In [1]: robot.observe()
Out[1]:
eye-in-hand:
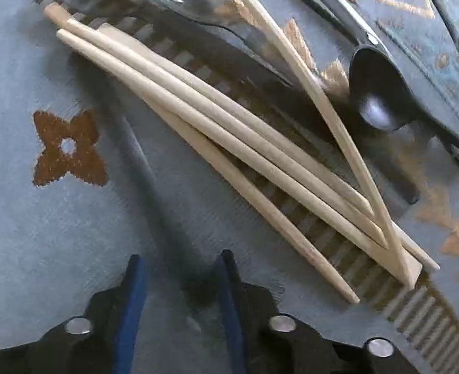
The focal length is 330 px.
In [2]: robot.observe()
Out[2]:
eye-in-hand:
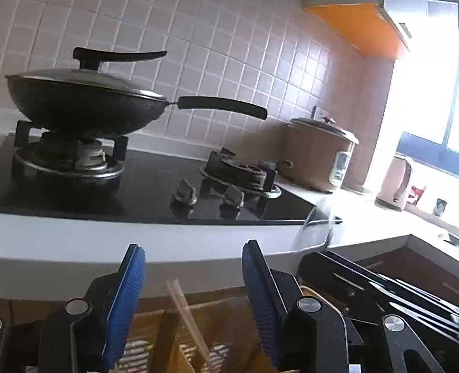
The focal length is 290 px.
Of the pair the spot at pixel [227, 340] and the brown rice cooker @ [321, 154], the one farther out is the brown rice cooker @ [321, 154].
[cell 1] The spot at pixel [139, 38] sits 13.6 cm from the camera.
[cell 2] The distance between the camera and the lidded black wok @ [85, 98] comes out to 35.8 cm.
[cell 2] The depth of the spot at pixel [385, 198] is 125.1 cm.
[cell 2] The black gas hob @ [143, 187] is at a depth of 47.9 cm.
